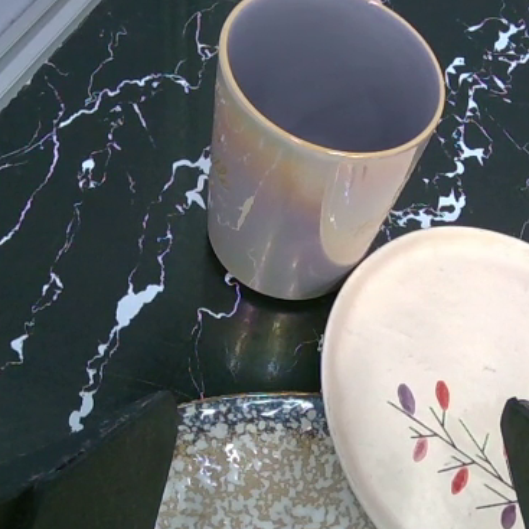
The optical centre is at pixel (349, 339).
The camera defines the axes x right, y down, z forward. What's the position of the mauve cup relative to it in cm? [-0.9, -11.2, 24.6]
